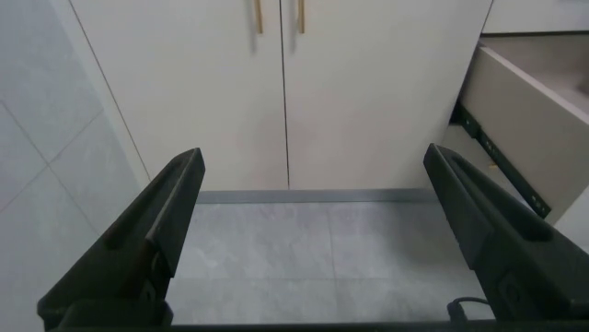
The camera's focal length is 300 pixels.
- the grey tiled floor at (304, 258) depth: 876 mm
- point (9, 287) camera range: 481 mm
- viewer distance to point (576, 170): 433 mm
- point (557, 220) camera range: 466 mm
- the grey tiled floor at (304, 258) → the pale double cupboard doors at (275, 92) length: 476 mm
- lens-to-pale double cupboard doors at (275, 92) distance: 713 mm
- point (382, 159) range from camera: 850 mm
